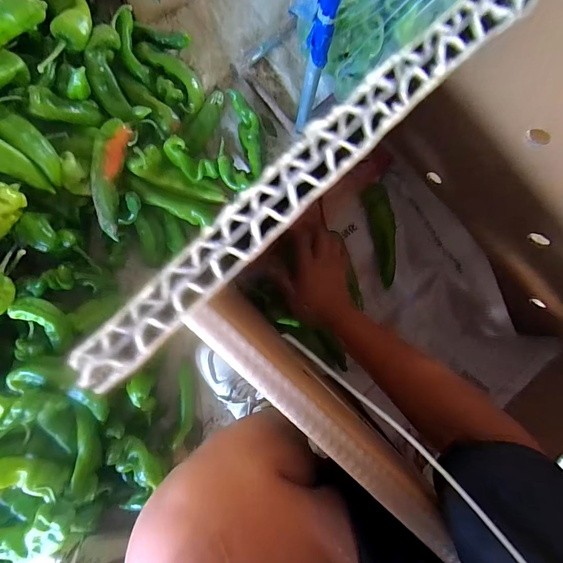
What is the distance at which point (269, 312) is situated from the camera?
506mm

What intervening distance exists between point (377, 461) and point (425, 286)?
0.447 metres

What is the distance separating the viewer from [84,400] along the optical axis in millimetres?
519

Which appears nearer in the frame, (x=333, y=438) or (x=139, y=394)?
(x=333, y=438)

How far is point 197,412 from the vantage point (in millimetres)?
639

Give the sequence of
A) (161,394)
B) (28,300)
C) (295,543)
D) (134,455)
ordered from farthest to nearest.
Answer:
(161,394)
(134,455)
(28,300)
(295,543)

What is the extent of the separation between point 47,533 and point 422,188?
0.747m

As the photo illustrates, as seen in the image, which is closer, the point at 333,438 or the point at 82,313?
the point at 333,438

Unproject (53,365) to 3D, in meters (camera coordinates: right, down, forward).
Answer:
(-0.341, 0.125, 0.522)

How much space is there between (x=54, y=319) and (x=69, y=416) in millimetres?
152

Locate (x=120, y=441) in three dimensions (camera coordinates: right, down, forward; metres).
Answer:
(-0.257, 0.255, 0.557)

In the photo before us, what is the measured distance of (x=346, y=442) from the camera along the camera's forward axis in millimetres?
244

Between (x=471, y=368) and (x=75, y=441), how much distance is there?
0.683 metres

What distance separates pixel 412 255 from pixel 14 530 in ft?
2.472

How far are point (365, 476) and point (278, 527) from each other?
6.8 cm

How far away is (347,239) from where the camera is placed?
2.014 feet

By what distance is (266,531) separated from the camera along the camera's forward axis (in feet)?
0.740

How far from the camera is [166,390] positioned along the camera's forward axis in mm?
643

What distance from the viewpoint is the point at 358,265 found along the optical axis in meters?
0.622

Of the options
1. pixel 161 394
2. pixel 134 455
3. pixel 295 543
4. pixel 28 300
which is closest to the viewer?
pixel 295 543

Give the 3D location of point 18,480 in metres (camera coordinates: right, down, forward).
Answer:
(-0.371, 0.280, 0.491)

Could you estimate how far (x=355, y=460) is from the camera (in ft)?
0.804

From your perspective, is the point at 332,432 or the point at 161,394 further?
the point at 161,394
